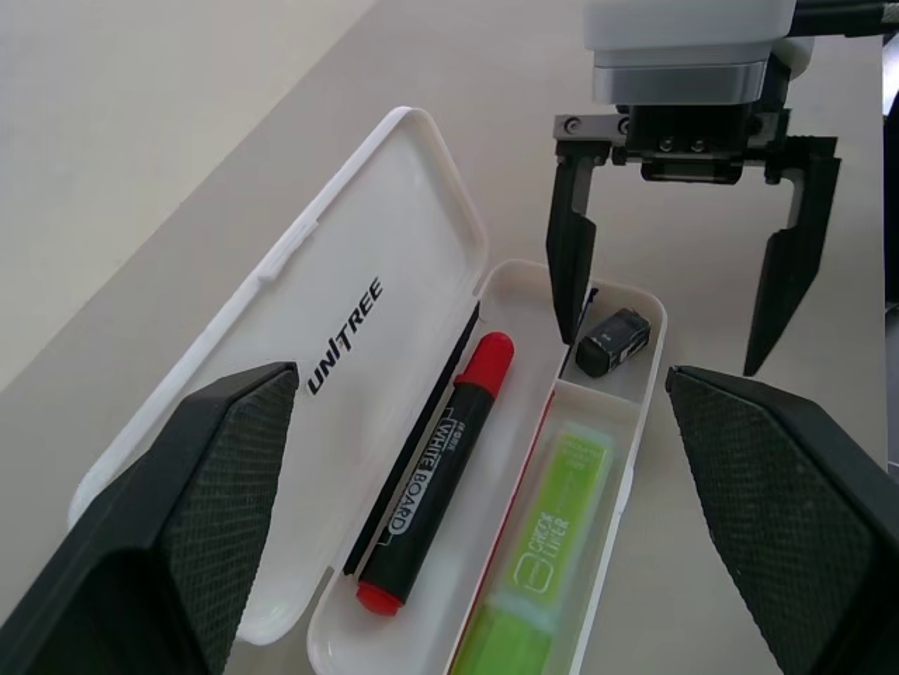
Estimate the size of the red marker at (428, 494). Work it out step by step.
Physical span ≈ 12.6 cm
Edge pixels: (372, 611), (505, 335)
Span in the image = √((505 - 372)² + (611 - 335)²) = 306 px
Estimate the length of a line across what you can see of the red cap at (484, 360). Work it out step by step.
Physical span ≈ 1.6 cm
Edge pixels: (472, 355), (506, 369)
Span in the image = √((506 - 472)² + (369 - 355)²) = 37 px
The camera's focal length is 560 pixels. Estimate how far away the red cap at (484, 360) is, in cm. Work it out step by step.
Depth = focal length × physical span / span in the image = 560 × 1.6 / 37 = 24.2 cm
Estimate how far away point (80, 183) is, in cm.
37.4
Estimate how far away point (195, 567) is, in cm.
6.1
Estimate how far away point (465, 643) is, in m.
0.19
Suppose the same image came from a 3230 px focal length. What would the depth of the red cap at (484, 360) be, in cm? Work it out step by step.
Depth = focal length × physical span / span in the image = 3230 × 1.6 / 37 = 139.7 cm
